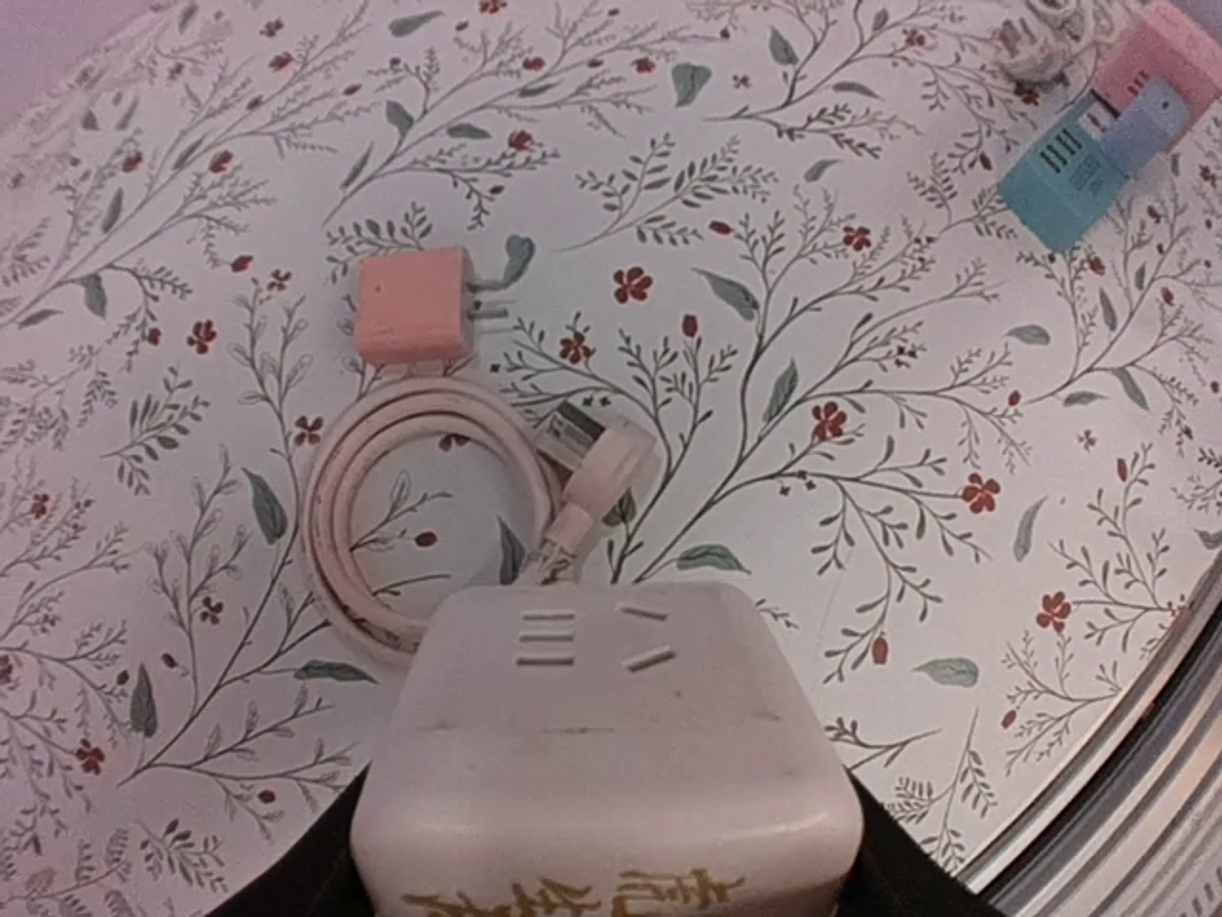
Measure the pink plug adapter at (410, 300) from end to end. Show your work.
Real size ≈ 4.3 cm
Endpoints: (409, 253), (413, 364)
Apparent size = √((413 − 409)² + (364 − 253)²) = 111 px
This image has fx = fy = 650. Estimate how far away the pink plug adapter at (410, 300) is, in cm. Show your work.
Depth = focal length × real size ÷ apparent size = 650 × 4.3 ÷ 111 = 25.2 cm
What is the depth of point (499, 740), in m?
0.066
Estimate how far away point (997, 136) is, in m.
0.281
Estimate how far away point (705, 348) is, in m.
0.253
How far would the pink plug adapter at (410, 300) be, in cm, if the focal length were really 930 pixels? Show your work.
Depth = focal length × real size ÷ apparent size = 930 × 4.3 ÷ 111 = 36.0 cm
